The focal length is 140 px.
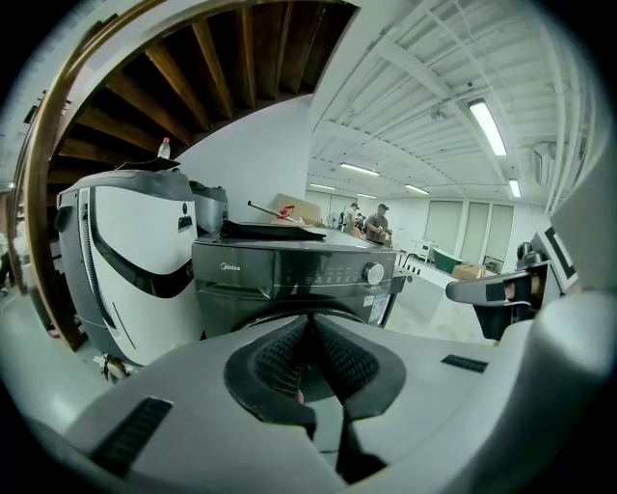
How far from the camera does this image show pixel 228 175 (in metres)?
1.64

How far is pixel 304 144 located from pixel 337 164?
10.077ft

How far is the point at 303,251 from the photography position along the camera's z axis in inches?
14.56

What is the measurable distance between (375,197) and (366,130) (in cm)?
434.7

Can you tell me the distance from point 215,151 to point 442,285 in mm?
3628

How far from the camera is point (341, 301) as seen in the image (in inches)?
16.98

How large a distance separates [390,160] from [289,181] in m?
3.39

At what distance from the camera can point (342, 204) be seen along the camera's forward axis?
21.359 feet

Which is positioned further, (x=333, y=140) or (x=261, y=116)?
(x=333, y=140)

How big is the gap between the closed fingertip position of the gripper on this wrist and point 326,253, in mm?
280

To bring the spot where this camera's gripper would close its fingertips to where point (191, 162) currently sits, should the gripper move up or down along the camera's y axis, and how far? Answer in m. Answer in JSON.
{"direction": "up", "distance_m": 1.064}

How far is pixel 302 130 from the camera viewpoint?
5.974 feet

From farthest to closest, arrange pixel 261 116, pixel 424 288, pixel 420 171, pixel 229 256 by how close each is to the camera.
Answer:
pixel 420 171, pixel 424 288, pixel 261 116, pixel 229 256

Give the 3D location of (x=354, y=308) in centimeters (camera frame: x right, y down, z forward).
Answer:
(15.1, 21.0, 45.3)

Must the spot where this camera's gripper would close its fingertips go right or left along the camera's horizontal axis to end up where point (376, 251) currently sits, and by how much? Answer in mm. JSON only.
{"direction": "right", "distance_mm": 208}

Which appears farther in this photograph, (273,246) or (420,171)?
(420,171)

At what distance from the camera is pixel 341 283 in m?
0.42

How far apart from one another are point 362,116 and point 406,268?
2.88 metres

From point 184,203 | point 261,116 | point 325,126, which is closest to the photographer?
point 184,203

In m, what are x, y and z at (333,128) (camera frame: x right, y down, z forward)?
(0.518, -2.480, 2.619)

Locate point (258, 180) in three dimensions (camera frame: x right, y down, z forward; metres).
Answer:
(-0.667, -0.861, 1.815)

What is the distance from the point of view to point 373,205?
6.41 m

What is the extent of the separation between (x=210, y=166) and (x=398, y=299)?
11.716 feet

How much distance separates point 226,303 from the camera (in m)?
0.34

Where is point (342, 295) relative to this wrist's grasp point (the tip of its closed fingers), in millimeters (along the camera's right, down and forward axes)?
(96, 101, 317)

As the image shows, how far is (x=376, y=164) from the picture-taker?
13.300 ft

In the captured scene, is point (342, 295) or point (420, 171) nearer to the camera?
point (342, 295)
